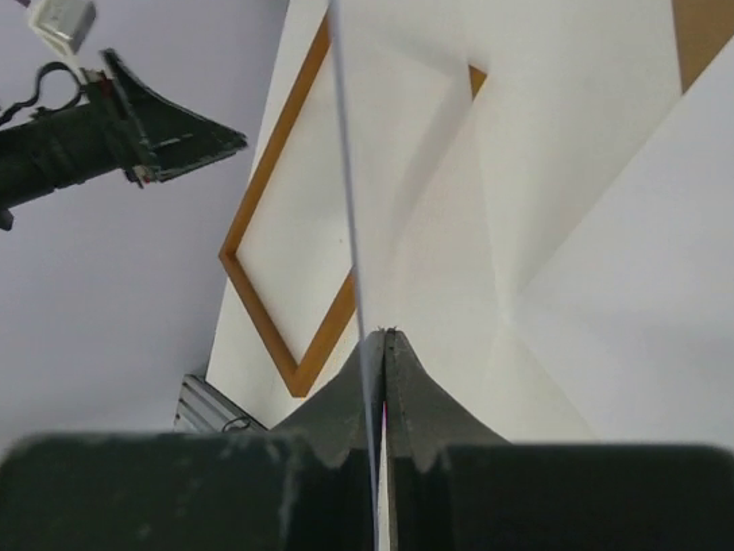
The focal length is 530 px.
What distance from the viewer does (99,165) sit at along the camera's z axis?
430mm

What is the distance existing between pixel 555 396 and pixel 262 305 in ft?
1.595

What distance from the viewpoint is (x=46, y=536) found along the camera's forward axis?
31 millimetres

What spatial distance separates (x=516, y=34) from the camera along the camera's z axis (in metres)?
0.506

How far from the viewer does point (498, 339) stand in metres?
0.465

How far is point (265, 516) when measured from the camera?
0.101 feet

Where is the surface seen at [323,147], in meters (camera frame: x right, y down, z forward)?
(-0.060, -0.176, 0.731)

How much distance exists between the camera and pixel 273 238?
2.616 ft

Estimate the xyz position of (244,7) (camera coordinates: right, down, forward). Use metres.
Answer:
(-0.212, -0.467, 0.924)

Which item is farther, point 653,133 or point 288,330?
point 288,330

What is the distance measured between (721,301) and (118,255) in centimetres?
82.8

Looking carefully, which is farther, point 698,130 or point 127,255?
point 127,255

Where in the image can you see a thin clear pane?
(348, 150)

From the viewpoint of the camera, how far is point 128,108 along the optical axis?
1.353 feet

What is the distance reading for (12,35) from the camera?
2.402 ft

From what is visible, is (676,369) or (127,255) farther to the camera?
(127,255)

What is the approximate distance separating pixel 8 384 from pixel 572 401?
2.628ft

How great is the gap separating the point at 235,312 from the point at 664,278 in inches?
25.69
